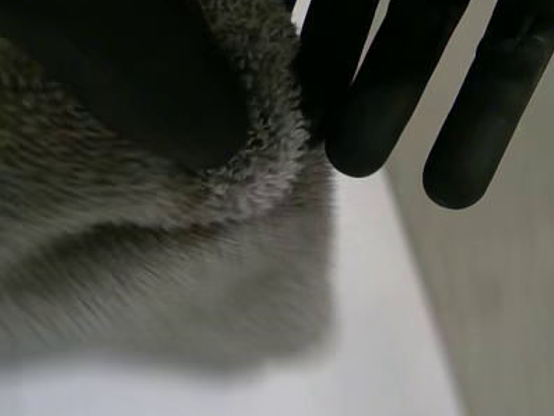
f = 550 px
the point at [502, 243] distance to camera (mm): 618
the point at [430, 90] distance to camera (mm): 666
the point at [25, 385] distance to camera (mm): 172
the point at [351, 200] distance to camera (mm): 488
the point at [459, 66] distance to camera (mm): 652
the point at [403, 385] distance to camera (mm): 441
